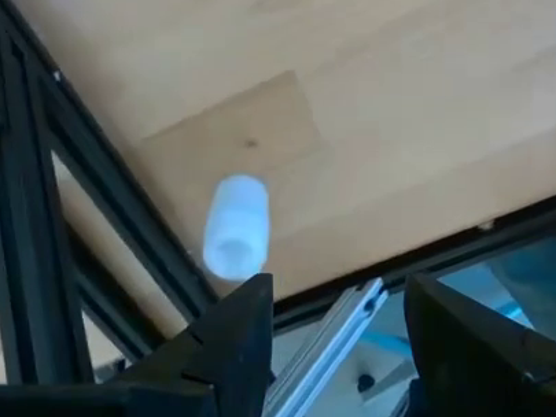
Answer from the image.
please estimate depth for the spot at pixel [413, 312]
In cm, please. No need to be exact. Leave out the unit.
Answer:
9
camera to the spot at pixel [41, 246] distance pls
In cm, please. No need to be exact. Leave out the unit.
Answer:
18
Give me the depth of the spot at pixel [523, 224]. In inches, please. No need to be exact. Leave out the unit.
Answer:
11
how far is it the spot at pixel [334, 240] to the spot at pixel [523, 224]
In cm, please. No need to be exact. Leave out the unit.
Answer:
13
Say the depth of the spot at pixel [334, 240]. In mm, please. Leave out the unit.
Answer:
294
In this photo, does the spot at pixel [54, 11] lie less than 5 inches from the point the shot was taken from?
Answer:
no
